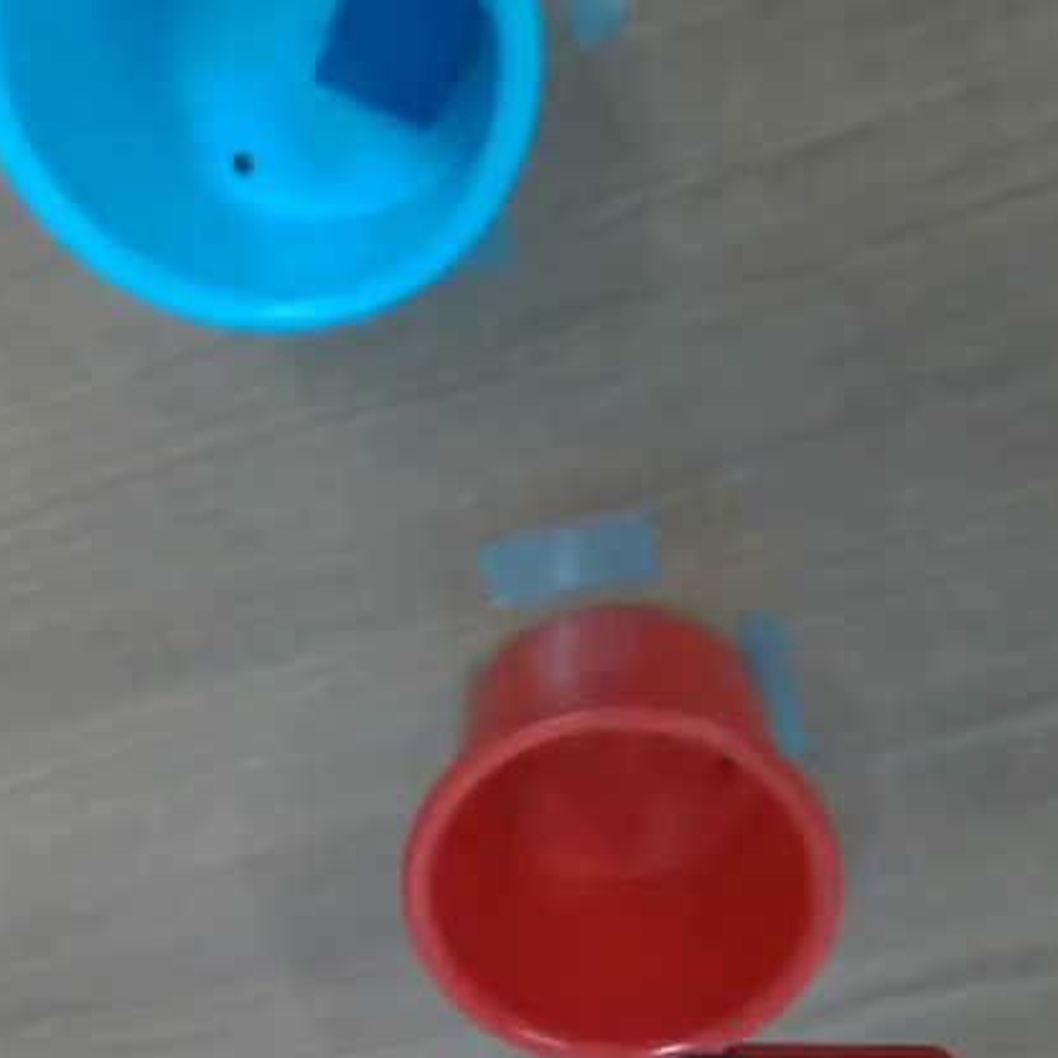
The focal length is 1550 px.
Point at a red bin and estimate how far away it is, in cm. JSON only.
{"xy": [624, 871], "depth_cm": 40.9}
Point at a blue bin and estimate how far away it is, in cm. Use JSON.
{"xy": [166, 133], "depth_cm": 33.2}
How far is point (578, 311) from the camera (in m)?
0.360
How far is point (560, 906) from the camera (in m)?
0.397
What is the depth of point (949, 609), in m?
0.389
